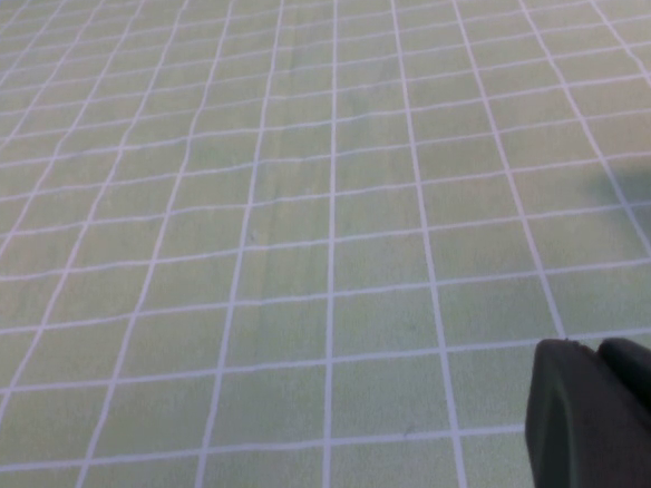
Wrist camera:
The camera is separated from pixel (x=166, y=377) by 12 in.
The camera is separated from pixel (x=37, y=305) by 14 in.
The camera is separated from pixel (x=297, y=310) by 12 in.
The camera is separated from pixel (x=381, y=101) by 18 in.
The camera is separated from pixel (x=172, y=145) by 18 in.
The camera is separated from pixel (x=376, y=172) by 15 in.
